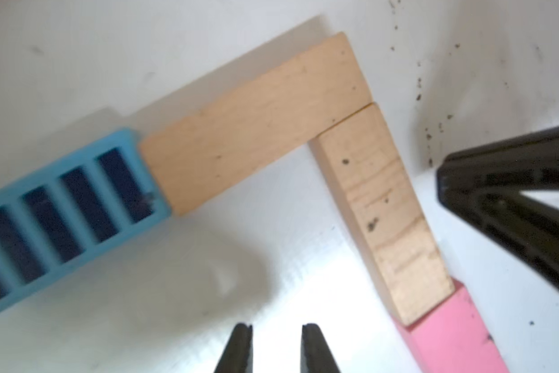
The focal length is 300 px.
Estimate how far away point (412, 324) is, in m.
0.11
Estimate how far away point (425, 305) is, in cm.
11.3
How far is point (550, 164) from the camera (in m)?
0.08
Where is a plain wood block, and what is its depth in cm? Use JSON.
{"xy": [266, 117], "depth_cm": 9.3}
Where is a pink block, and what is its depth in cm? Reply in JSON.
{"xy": [451, 342], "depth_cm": 11.6}
